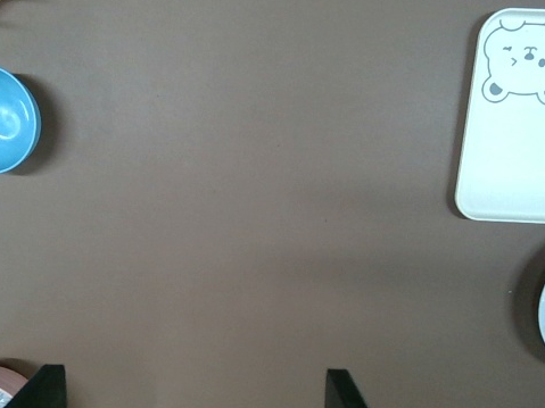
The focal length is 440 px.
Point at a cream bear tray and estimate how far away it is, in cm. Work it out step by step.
Position in the image: (522, 153)
Edges: (520, 9), (520, 221)
Size in the image = 221 - 9 = 212 px
Actual size ≈ 27.0 cm
Distance from the camera = focal length * actual size / size in the image = 440 * 27.0 / 212 = 56.0 cm
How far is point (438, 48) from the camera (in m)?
0.559
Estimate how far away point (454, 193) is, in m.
0.592
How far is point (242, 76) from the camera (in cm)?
57.4
